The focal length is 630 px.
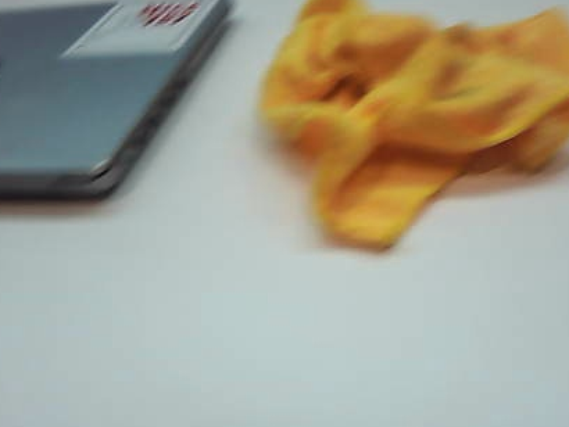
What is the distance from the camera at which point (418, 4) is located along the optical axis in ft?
1.525

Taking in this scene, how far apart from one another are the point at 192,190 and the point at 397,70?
131 millimetres

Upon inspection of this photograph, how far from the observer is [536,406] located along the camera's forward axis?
0.212 meters

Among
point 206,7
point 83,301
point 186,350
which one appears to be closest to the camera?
point 186,350

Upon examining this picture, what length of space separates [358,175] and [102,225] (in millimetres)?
138

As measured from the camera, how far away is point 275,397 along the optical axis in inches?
9.31

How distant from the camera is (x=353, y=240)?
290mm

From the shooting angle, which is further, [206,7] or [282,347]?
[206,7]

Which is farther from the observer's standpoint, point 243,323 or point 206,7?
point 206,7

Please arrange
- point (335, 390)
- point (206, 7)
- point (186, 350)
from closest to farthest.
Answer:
point (335, 390) → point (186, 350) → point (206, 7)

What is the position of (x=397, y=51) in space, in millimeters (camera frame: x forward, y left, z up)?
(348, -62, 89)

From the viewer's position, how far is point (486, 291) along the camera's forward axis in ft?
0.832

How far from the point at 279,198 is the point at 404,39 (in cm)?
11.4

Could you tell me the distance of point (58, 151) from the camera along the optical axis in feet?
1.187

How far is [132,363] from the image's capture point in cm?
26.3

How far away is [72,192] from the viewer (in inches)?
13.89

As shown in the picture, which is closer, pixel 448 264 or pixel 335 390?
pixel 335 390

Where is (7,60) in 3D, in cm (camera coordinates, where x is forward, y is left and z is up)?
(47.6, 20.0, 11.1)

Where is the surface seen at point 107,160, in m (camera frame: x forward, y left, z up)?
(0.346, 0.095, 0.028)

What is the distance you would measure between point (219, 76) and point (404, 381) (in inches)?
10.96

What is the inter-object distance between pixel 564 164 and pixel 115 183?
0.240m

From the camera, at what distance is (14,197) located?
370mm

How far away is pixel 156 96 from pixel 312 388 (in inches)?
8.94
